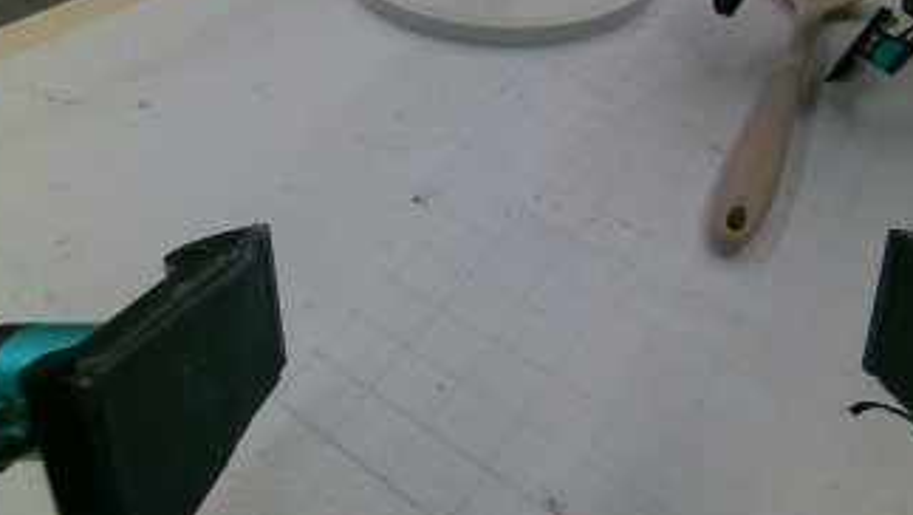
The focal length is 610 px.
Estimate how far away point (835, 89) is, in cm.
34.6
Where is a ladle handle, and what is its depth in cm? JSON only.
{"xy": [750, 171], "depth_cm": 26.7}
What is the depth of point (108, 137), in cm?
28.2
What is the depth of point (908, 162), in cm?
30.0
